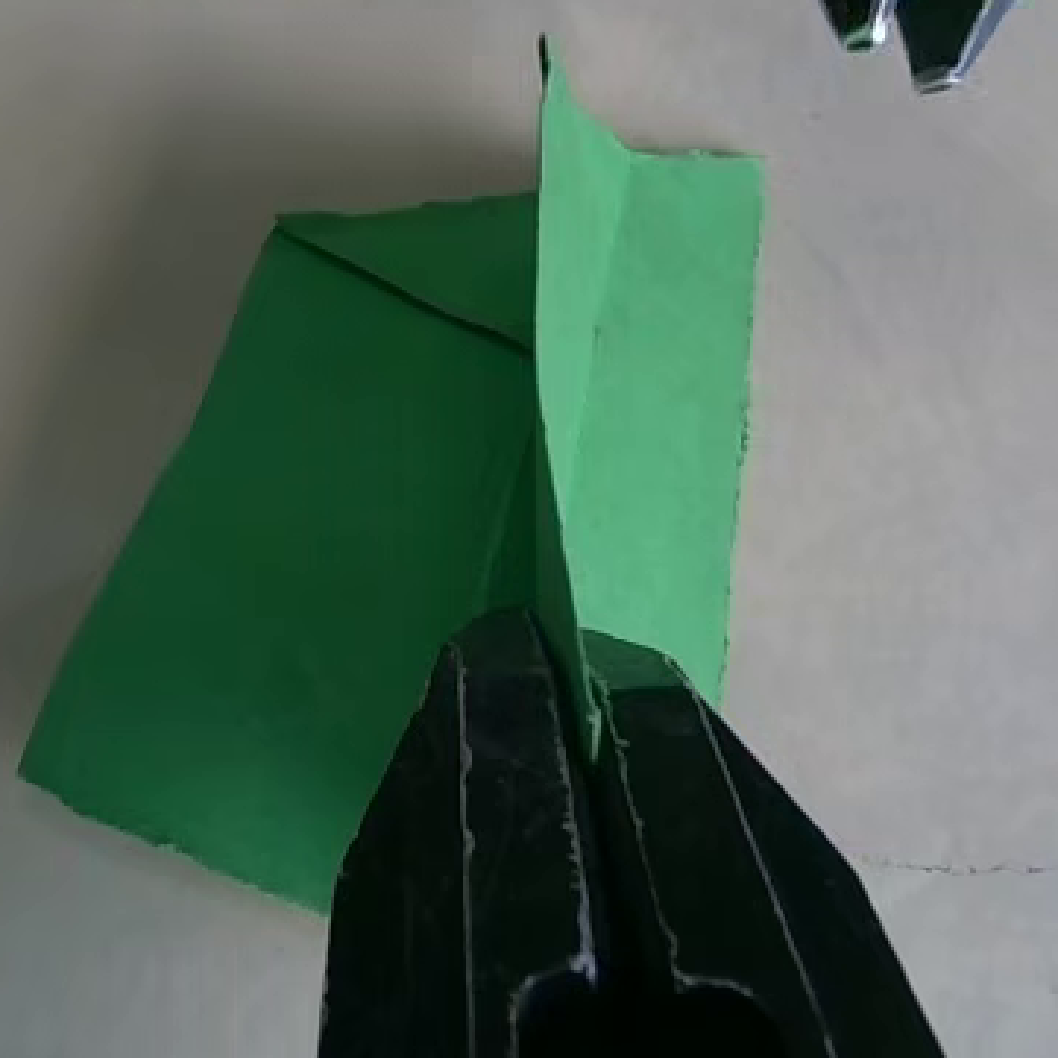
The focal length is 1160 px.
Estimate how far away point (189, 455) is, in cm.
12.2
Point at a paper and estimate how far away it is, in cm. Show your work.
Pixel: (476, 408)
Opposite edges: (210, 387), (724, 636)
Span in the image = √((724 - 210)² + (636 - 387)²) = 571 px
True span ≈ 7.1 cm
Depth = focal length × true span / span in the image = 1160 × 7.1 / 571 = 14.4 cm
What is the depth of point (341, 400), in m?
0.133
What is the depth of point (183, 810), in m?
0.104
